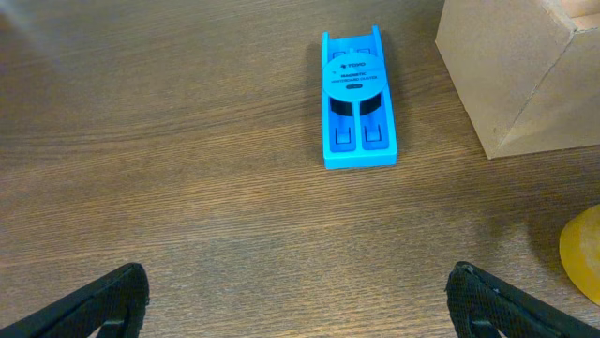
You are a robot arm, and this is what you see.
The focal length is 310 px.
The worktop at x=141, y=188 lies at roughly 25.5 cm from the camera.
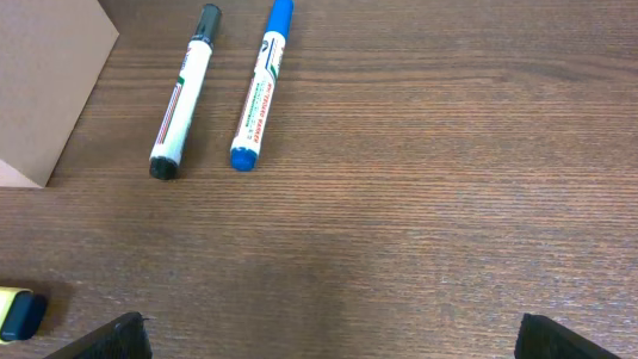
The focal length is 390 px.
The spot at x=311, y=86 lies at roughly 25.5 cm from the camera.
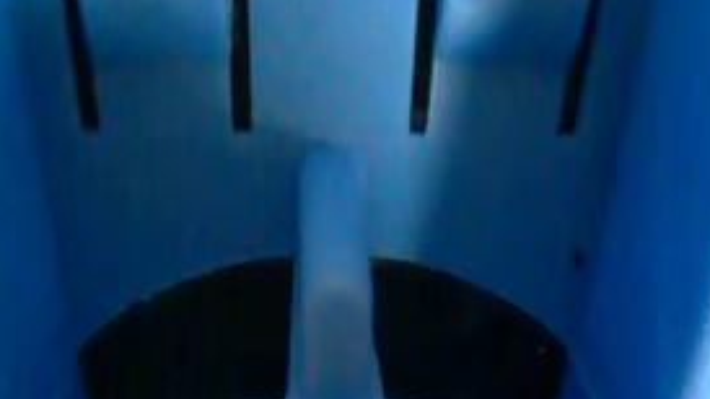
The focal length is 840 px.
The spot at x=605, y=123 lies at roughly 7.0 cm from the camera.
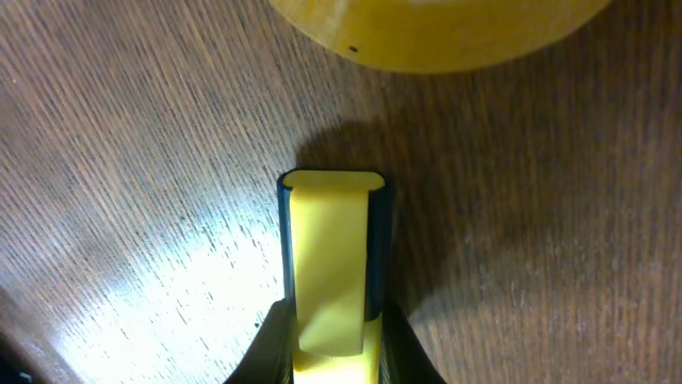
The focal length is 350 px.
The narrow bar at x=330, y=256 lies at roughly 7.4 cm from the camera.
